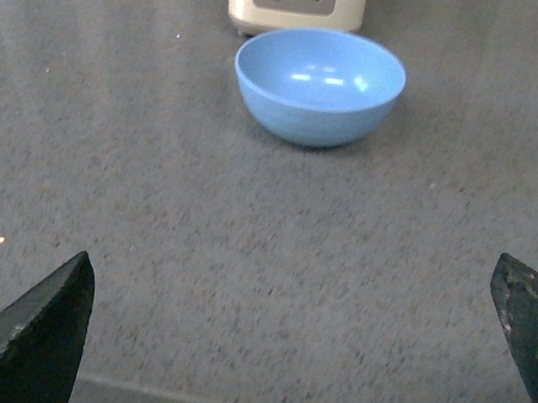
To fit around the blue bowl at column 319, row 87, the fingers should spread 12.3 cm.
